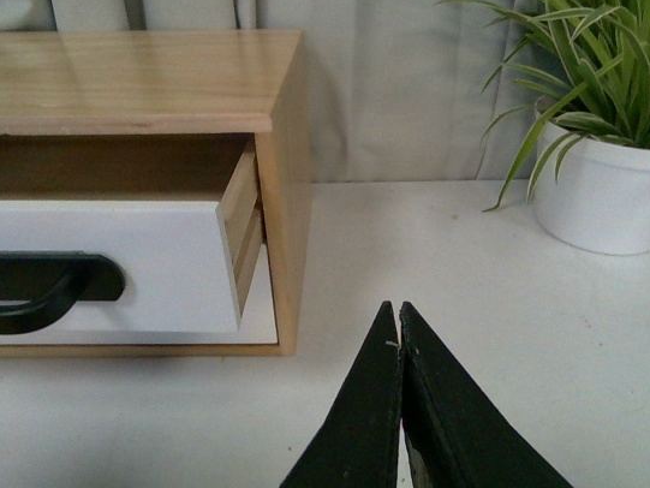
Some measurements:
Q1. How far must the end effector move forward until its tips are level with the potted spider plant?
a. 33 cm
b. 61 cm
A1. a.

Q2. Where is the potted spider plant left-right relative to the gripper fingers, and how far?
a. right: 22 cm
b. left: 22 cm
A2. a.

